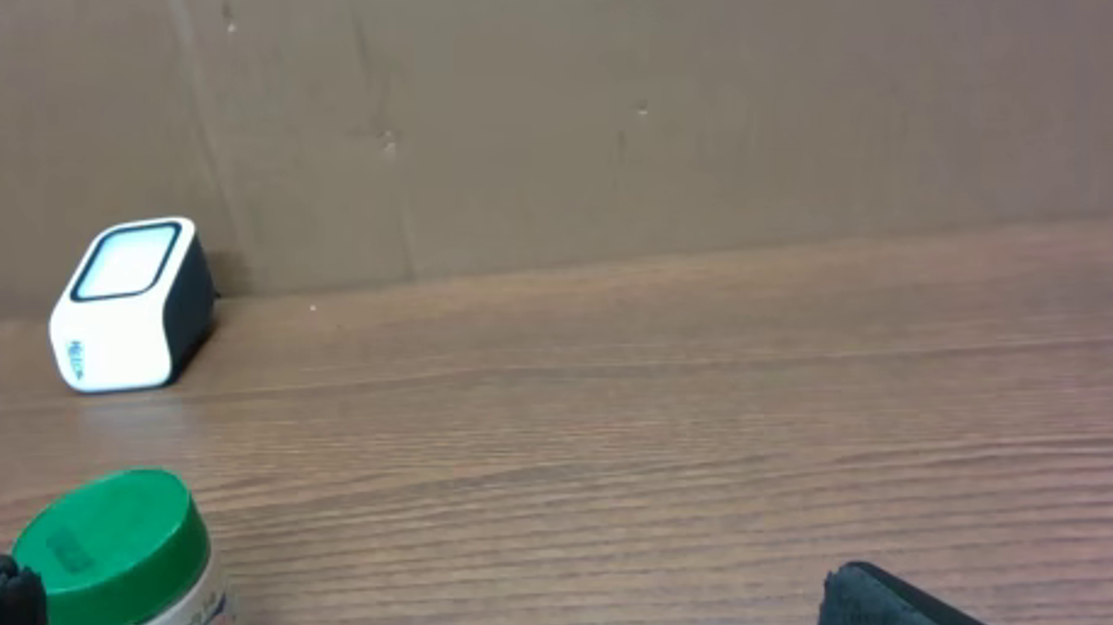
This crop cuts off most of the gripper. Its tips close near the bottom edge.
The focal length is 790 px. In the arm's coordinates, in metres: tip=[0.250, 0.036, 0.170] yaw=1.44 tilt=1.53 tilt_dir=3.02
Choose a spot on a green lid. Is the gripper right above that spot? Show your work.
Green lid: at (117, 546)
Going straight down, the gripper lands: below the image
Gap right in the image ~ -0.136 m
Gap up in the image ~ 0.139 m
Image right, in the arm's axes = (cos(yaw), sin(yaw)) = (cos(1.44), sin(1.44)) = (0.130, 0.991)
Image up, in the arm's axes = (-sin(yaw), cos(yaw)) = (-0.991, 0.130)
Move = gap right * image right + gap up * image up = -0.136 * (0.130, 0.991) + 0.139 * (-0.991, 0.130) = (-0.155, -0.117) m
Goal = tip + move = (0.250, 0.036) + (-0.155, -0.117) = (0.095, -0.081) m
Length of the move = sqrt((-0.155)**2 + (-0.117)**2) = 0.194 m
Lined up (within 0.02 m)? 0.194 >= 0.02, so no
